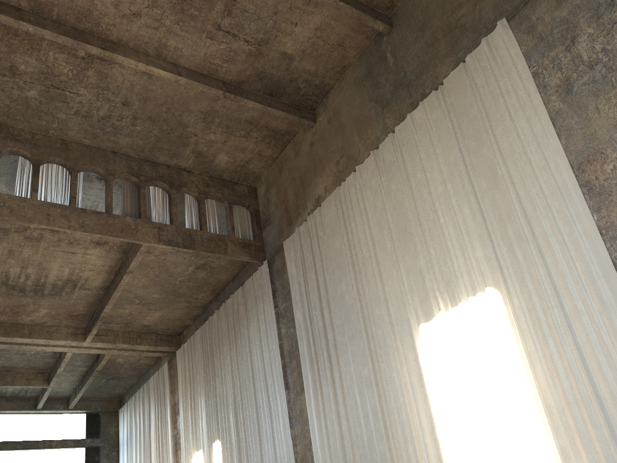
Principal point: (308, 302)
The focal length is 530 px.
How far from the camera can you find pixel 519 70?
868cm

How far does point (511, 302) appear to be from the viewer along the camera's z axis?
8267 mm

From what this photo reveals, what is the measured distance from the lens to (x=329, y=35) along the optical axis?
12.2 metres

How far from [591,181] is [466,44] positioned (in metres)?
4.01

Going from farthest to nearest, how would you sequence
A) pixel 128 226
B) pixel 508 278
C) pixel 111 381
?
pixel 111 381, pixel 128 226, pixel 508 278

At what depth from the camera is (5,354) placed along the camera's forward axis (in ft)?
67.6

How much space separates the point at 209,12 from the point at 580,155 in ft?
26.6

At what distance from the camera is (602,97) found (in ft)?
24.9

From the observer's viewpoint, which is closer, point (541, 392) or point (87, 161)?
point (541, 392)

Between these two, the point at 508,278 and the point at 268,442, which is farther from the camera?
the point at 268,442

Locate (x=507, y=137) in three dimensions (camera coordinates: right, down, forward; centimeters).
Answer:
(326, -272, 868)

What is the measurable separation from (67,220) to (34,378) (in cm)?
1274

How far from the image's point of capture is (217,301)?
18.6 m

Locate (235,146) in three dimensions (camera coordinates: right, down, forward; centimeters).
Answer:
(-209, -446, 1511)

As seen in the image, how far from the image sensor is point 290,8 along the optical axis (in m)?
11.5

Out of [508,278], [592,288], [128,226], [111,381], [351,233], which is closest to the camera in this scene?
[592,288]

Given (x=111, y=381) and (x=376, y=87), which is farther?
(x=111, y=381)

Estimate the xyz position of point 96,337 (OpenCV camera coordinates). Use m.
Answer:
(-7.86, 1.26, 19.59)

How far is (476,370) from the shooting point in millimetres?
8754

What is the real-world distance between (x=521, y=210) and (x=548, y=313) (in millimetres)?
1704

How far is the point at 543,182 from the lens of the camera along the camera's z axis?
8.10m

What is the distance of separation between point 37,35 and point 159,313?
10.1 meters

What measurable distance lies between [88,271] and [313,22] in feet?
31.0
